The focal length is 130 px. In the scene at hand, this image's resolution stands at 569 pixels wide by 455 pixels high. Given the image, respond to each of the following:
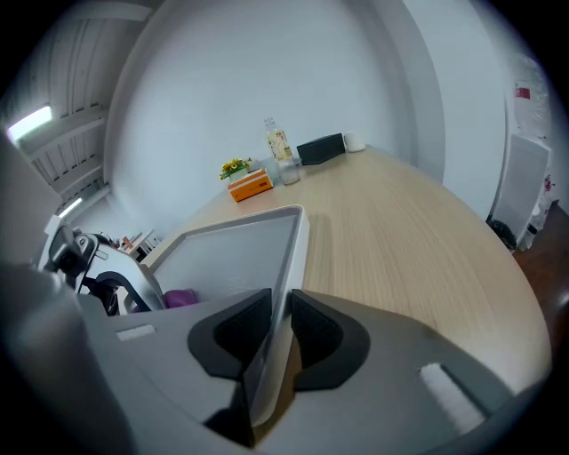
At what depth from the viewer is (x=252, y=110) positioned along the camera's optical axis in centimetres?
64.5

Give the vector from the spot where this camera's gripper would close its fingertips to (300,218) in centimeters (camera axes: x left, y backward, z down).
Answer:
(-2.9, -7.3, -6.3)

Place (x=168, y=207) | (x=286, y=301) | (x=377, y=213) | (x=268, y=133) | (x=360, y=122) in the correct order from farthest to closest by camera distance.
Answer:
1. (x=168, y=207)
2. (x=360, y=122)
3. (x=268, y=133)
4. (x=377, y=213)
5. (x=286, y=301)

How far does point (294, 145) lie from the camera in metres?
0.723

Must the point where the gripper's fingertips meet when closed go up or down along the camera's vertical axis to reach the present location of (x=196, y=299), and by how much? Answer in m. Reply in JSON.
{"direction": "down", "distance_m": 0.046}

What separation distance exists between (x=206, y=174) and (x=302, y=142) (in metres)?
0.814

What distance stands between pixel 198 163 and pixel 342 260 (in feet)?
4.094

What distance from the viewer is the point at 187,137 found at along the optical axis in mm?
823

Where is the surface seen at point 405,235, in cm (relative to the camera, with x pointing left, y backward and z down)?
(-14.5, -12.8, 1.1)

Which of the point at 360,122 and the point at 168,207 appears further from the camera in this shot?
the point at 168,207

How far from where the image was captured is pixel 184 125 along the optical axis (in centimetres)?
76.4

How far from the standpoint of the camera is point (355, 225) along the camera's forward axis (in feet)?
0.581

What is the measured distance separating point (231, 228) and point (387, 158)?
1.645 ft

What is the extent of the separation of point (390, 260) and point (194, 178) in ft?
4.544

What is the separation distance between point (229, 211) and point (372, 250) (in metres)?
0.435

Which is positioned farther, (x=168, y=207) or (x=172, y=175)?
(x=168, y=207)

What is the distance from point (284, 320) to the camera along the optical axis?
0.100 metres

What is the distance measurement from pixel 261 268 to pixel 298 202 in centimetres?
19.3

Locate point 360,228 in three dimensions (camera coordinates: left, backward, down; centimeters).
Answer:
(-10.3, -16.7, 0.5)

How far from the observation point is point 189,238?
1.021 ft

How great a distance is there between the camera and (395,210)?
0.547 ft

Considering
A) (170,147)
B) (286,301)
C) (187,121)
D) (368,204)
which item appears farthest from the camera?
(170,147)

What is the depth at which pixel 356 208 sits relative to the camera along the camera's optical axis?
20.7 centimetres

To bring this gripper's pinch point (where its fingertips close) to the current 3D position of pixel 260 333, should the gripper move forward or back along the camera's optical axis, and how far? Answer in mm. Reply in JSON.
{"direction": "back", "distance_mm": 25}

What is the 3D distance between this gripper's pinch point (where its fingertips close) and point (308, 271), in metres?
0.053

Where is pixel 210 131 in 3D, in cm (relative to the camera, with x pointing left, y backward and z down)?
(52.9, -76.8, -67.3)

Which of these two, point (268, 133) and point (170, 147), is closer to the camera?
point (268, 133)
